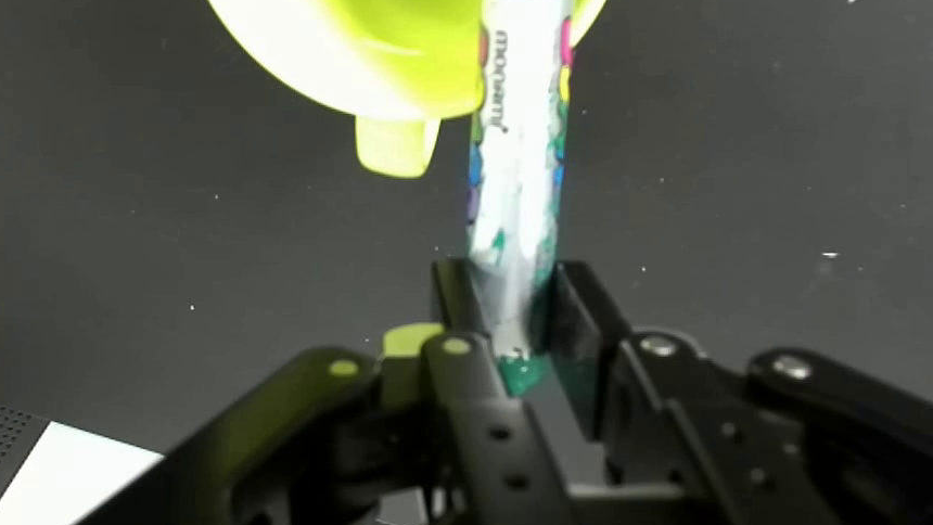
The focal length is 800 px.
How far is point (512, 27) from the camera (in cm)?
14.8
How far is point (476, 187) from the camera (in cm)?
16.1
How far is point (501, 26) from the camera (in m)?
0.149
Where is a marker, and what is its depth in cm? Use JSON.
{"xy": [525, 49], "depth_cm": 14.9}
